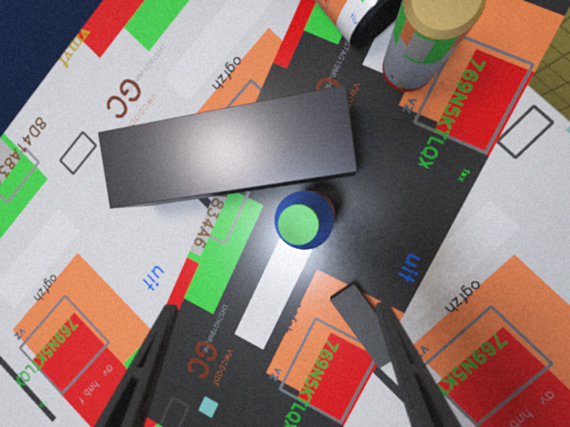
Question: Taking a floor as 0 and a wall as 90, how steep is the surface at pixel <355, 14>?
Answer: approximately 45°

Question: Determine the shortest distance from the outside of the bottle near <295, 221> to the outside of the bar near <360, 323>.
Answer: approximately 2.4 inches

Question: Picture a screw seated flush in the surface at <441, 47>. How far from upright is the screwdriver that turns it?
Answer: approximately 90°

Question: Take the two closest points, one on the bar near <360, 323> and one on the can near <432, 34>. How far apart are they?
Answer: approximately 8.2 inches

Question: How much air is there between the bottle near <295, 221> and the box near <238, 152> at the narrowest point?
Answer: approximately 0.4 inches

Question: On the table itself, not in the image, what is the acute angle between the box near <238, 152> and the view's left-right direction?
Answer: approximately 8°

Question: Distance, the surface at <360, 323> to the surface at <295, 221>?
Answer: approximately 6.9 inches

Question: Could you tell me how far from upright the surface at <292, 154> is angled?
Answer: approximately 90°

